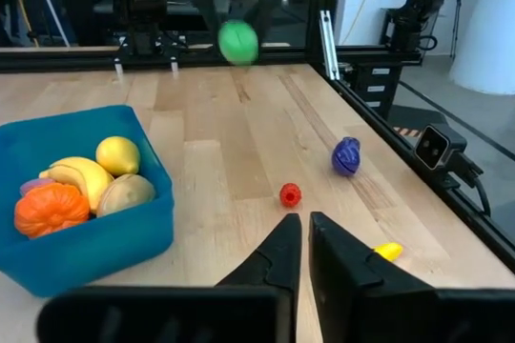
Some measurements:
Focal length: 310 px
Please say which way the banana at (77,171) must be moved horizontally for it to be centred in this photo. -> Right
To keep away from the lemon at (117,153), should the gripper head left or head right? -> Right
If we drive the gripper forward 8.1 centimetres, do the fingertips go past the point where they'd be even with the banana at (77,171)? -> Nope
